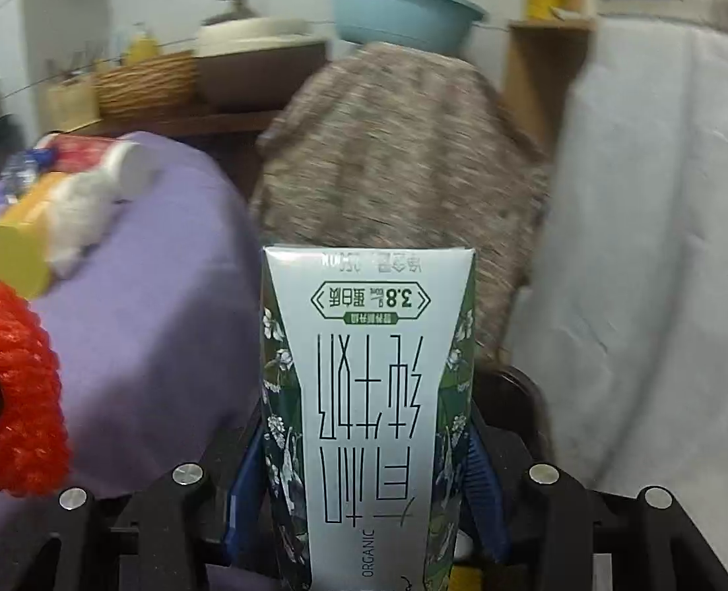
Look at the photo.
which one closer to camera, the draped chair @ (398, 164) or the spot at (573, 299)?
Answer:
spot at (573, 299)
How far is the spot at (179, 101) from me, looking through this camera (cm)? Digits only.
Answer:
77.8
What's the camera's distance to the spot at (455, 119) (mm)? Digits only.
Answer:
670
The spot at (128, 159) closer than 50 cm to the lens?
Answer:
yes
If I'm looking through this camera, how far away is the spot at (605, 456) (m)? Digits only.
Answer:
0.333
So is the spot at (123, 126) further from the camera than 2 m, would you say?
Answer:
no
